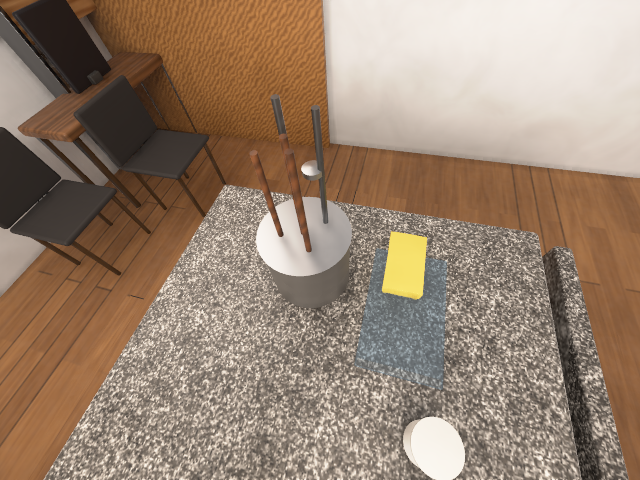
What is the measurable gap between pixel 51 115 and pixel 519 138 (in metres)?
3.233

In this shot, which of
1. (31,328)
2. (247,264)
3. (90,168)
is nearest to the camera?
(247,264)

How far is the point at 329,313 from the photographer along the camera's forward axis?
88.1 centimetres

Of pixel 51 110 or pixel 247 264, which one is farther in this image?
pixel 51 110

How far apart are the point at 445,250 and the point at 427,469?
0.635 m

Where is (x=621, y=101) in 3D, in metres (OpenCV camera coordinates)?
(1.863, -0.856, 1.714)

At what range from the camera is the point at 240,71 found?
7.009 ft

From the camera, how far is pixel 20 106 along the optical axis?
183.0 cm

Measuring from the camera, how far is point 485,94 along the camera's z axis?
6.173ft

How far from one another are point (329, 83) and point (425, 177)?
41.06 inches

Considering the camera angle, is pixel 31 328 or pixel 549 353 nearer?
pixel 549 353

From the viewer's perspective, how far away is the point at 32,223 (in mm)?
1635

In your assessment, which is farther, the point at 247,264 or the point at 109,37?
the point at 109,37

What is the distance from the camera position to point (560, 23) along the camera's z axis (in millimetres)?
1500

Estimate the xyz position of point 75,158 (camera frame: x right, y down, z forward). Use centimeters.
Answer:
(-194.1, -64.7, 220.2)

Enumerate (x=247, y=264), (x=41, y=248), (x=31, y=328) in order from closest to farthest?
(x=247, y=264), (x=31, y=328), (x=41, y=248)

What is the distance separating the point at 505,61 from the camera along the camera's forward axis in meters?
1.702

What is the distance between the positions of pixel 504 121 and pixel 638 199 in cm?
109.1

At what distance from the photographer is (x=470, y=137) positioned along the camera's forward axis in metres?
2.158

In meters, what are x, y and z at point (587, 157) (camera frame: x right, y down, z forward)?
(1.975, -0.609, 2.047)

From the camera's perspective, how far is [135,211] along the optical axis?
226.0 cm

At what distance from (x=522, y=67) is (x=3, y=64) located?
320.6 cm

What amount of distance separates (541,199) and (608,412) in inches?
67.73
